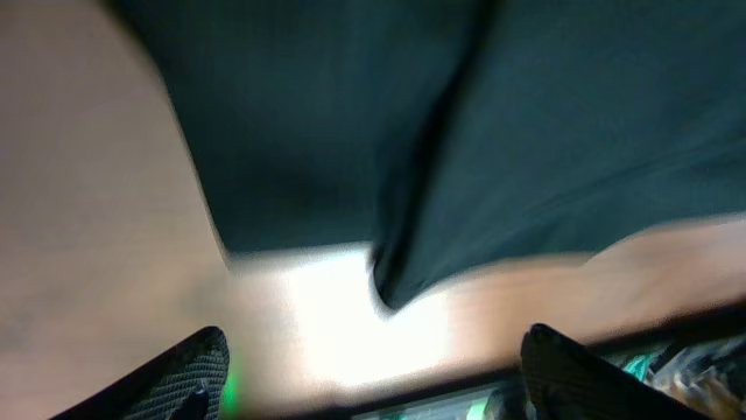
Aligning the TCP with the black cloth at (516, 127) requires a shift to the right.
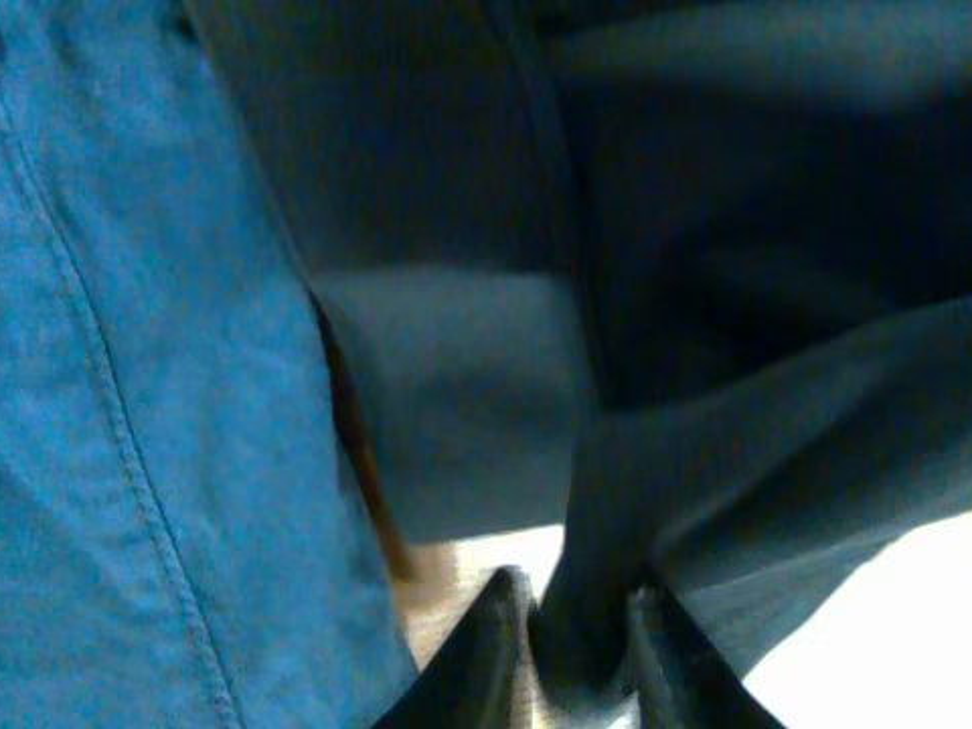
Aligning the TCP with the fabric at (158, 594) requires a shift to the left.
